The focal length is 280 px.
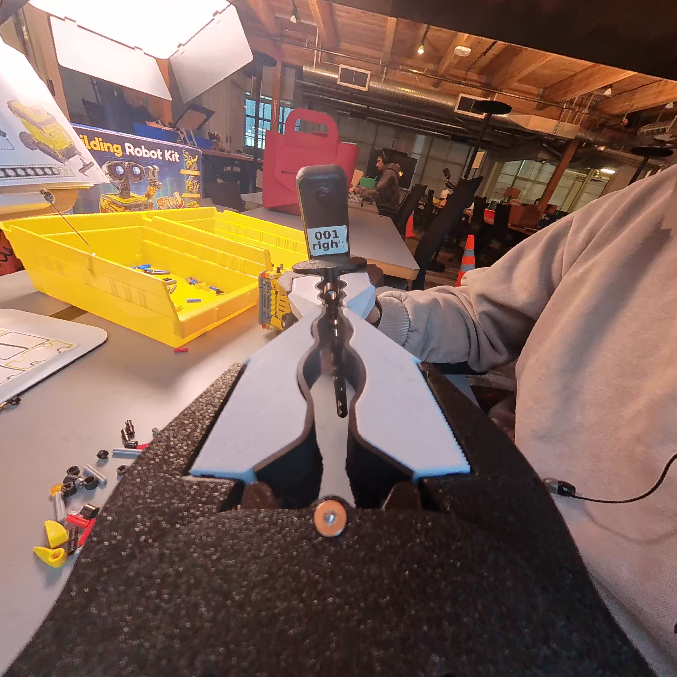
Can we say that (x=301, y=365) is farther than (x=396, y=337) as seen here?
No

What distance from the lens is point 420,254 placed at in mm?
1387

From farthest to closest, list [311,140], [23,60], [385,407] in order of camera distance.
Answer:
1. [311,140]
2. [23,60]
3. [385,407]

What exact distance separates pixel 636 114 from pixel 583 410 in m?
7.942

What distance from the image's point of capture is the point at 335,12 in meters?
4.446

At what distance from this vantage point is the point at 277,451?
0.068 m

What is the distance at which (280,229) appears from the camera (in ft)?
2.288

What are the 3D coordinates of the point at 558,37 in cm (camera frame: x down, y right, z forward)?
(-308.4, 225.5, 291.4)

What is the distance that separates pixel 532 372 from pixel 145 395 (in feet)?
1.379

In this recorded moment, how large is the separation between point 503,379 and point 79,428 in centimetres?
206.3

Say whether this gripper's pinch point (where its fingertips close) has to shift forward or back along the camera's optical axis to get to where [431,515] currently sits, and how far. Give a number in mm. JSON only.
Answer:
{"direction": "back", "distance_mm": 100}

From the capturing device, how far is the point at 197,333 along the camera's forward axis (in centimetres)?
40.6

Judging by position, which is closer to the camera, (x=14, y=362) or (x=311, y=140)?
(x=14, y=362)

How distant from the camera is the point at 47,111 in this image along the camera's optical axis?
0.972 ft

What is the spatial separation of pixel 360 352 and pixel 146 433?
0.873 ft

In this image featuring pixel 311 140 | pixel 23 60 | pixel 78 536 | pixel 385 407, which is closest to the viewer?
pixel 385 407

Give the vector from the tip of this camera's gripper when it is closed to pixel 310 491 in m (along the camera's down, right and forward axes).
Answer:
(0.150, -0.024, 0.098)

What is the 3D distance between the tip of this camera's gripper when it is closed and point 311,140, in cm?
104.9

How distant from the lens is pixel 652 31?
9.166 feet

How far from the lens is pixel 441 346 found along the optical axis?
1.355ft

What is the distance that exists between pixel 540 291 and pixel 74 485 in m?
0.485

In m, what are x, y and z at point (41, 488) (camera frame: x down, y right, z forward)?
(0.113, -0.223, 0.213)

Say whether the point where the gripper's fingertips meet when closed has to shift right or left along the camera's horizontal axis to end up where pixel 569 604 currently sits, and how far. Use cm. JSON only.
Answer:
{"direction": "right", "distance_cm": 3.7}

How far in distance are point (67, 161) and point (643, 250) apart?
1.850 ft

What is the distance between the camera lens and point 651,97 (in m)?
4.282

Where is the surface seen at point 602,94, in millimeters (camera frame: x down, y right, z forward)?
(-4169, 4513, 4857)

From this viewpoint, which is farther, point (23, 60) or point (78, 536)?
point (23, 60)
